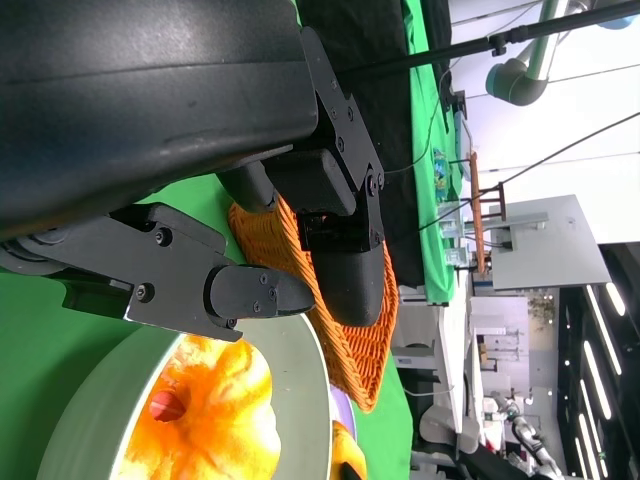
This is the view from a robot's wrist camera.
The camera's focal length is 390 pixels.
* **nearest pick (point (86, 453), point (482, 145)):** Point (86, 453).
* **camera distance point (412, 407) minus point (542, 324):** -12.3 ft.
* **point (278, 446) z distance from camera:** 0.7 ft.
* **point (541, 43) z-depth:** 4.2 ft.
